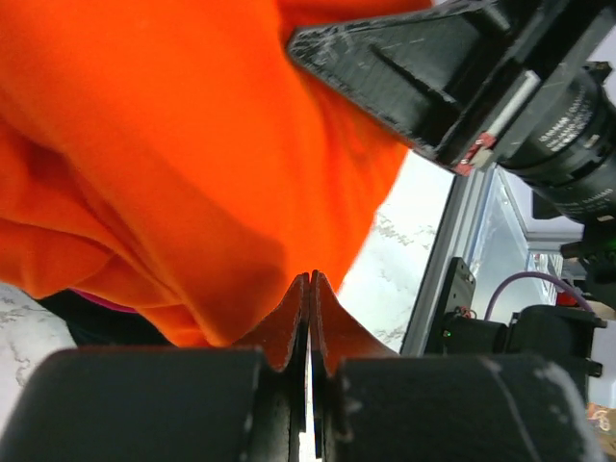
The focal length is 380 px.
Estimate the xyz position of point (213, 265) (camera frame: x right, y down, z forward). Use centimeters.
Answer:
(-3.8, 1.3, 14.5)

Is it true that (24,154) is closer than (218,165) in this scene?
Yes

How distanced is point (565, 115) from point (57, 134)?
0.205 metres

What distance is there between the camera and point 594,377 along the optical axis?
1.029 ft

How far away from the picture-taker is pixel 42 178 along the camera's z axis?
117 mm

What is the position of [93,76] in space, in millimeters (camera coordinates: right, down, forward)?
(-64, -45, 108)

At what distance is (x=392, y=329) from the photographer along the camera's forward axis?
36.9 cm

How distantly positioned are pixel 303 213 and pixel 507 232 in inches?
21.69

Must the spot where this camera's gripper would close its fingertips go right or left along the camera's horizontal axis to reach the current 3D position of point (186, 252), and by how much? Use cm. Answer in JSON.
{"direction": "left", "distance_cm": 4.4}

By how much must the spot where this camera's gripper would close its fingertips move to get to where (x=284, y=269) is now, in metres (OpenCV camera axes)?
(-0.011, -0.002, 0.019)

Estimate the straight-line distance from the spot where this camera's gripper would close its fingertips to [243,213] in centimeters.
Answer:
3.7

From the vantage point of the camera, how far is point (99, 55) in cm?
10.9

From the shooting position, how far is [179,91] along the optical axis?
12.9 centimetres

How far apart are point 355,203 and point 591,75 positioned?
0.128m

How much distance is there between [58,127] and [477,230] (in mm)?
516

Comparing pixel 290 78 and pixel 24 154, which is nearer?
pixel 24 154

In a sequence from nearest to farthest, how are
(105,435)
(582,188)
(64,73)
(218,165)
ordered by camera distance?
(105,435)
(64,73)
(218,165)
(582,188)

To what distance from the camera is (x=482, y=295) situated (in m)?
0.544

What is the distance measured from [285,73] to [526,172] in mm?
138

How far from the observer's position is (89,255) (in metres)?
0.125

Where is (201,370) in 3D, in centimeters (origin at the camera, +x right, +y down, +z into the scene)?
(-1.0, 1.2, 3.2)

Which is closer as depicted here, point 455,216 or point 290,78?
point 290,78

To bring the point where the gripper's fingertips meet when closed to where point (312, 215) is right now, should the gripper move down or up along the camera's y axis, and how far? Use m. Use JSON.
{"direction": "up", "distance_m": 0.027}

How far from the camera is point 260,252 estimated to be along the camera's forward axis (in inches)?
6.23

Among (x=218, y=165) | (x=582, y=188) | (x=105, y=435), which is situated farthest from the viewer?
(x=582, y=188)

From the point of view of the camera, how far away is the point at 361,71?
164 millimetres

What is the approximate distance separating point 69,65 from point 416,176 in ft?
1.136
